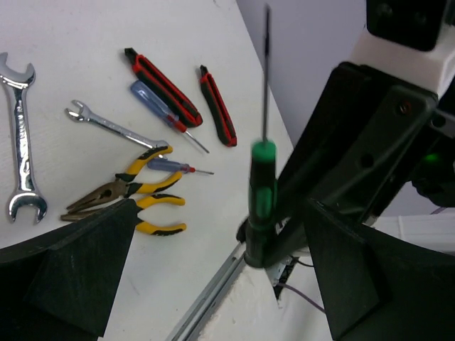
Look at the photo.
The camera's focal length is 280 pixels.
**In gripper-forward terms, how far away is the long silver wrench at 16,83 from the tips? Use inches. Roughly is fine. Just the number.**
6

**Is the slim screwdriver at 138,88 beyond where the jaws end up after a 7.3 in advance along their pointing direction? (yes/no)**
yes

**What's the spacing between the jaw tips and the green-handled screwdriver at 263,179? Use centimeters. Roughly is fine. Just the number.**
5

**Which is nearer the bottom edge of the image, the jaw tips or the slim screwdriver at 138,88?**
the jaw tips

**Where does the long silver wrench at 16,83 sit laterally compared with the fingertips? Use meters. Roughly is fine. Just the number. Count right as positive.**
-0.21

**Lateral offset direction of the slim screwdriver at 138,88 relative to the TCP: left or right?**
left

